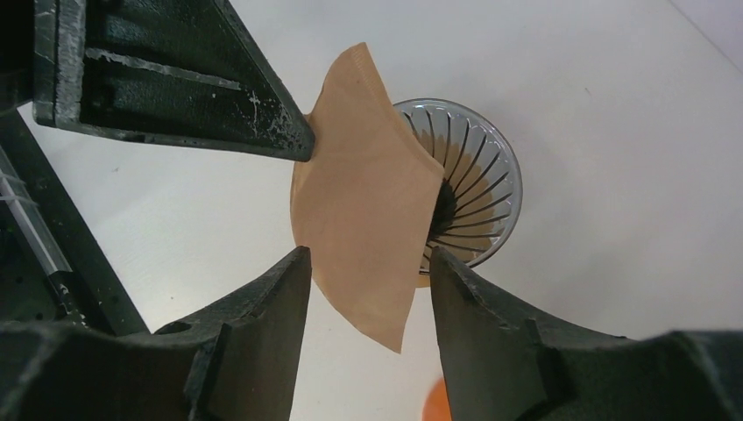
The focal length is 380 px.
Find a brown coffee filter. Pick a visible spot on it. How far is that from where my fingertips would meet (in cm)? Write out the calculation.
Where the fingertips would meet: at (370, 253), depth ≈ 14.9 cm
Brown coffee filter: at (367, 183), depth ≈ 16.1 cm
Ahead = object depth − fingertip depth = 16.1 − 14.9 = 1.2 cm
Right of the fingertips ≈ -0.1 cm
Down from the fingertips ≈ -2.8 cm
Straight-line distance = √(ahead² + right² + down²) = √(1.2² + (-0.1)² + (-2.8)²) = 3.0 cm
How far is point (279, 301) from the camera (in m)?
0.099
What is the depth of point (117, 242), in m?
0.365
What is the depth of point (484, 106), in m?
0.421
